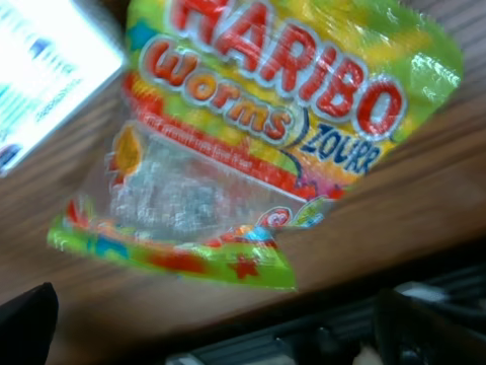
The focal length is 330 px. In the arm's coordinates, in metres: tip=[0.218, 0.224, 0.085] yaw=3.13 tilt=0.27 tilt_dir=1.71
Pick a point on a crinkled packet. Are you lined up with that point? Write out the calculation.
Crinkled packet: at (279, 87)
Where the gripper would land: (209, 171)
Error right in the image ≈ 0.029 m
Error up in the image ≈ 0.032 m
Image right, in the arm's axes = (cos(yaw), sin(yaw)) = (cos(3.13), sin(3.13)) = (-1.000, 0.012)
Image up, in the arm's axes = (-sin(yaw), cos(yaw)) = (-0.012, -1.000)
Move = error right · image right + error up · image up = 0.029 · (-1.000, 0.012) + 0.032 · (-0.012, -1.000) = (-0.029, -0.032) m
Goal = tip + move = (0.218, 0.224) + (-0.029, -0.032) = (0.189, 0.192) m
Distance to move = √((-0.029)² + (-0.032)²) = 0.043 m
Lined up (within 0.02 m)? 0.043 ≥ 0.02, so no
